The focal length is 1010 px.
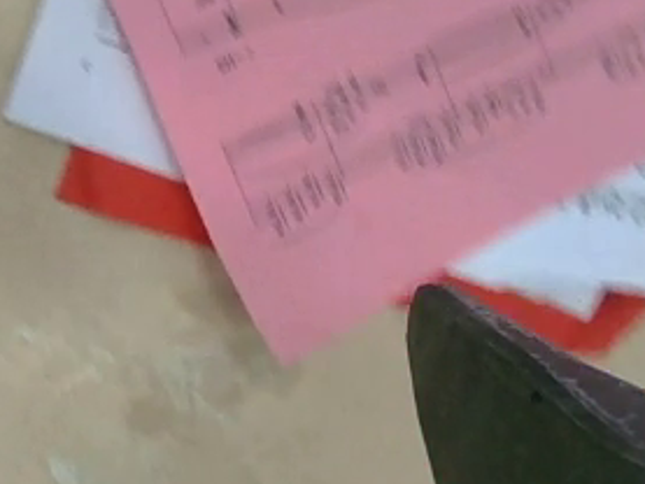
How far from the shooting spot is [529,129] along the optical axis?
34.7cm

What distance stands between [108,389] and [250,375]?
0.147 ft

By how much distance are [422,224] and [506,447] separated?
0.218 metres

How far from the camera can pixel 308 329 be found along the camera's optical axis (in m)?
0.311

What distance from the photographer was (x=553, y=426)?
102 millimetres

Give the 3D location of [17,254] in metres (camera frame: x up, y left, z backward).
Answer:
(-0.004, 0.088, -0.282)

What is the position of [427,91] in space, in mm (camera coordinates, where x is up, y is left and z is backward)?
(49, -33, -331)

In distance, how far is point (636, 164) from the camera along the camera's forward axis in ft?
1.189

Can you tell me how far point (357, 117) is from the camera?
1.050 ft

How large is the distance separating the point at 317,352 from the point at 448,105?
0.295 ft

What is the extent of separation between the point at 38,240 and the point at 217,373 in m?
0.069

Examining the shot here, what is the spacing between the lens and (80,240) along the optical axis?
289 millimetres

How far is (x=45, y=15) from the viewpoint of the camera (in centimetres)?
27.6

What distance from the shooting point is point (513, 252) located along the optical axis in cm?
34.4

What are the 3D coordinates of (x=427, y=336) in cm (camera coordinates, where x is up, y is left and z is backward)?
(-1.2, -1.3, -14.3)

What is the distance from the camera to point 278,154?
30.9 centimetres

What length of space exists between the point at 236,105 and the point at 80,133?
1.91 inches
